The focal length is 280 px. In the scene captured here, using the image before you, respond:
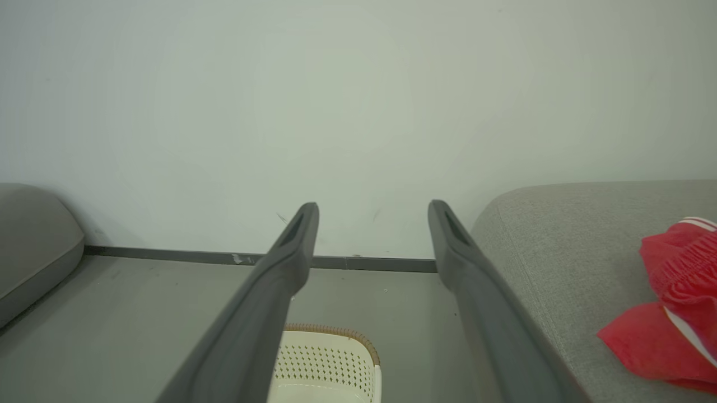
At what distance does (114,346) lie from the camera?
663mm

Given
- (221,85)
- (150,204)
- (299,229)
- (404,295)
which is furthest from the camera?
(150,204)

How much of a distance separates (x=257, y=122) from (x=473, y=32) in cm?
44.7

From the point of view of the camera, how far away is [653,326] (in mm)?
173

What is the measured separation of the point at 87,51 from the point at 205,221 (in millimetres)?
483

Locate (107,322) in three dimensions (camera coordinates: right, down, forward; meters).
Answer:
(-0.677, 0.328, 0.726)

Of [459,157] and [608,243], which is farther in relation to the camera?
[459,157]

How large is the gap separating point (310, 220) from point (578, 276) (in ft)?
0.964

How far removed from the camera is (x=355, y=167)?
2.019ft

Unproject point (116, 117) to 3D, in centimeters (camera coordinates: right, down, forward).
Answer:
(-60.0, -21.0, 67.3)

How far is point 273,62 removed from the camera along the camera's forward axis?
1.745 feet

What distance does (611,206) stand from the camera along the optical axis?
0.334m

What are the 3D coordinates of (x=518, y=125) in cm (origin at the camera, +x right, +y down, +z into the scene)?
(29.3, -13.8, 50.0)

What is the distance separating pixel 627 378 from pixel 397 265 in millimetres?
564

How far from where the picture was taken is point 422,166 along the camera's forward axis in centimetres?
58.1

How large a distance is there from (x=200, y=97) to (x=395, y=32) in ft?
1.421

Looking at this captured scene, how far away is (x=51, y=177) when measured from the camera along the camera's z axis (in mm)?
847

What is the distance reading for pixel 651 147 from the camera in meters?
0.469

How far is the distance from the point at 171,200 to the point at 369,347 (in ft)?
2.279

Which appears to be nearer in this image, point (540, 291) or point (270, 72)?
point (540, 291)

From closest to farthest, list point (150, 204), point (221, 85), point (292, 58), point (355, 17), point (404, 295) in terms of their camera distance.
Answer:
point (355, 17) < point (292, 58) < point (221, 85) < point (404, 295) < point (150, 204)

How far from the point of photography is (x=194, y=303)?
2.483ft

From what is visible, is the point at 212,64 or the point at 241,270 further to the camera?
the point at 241,270
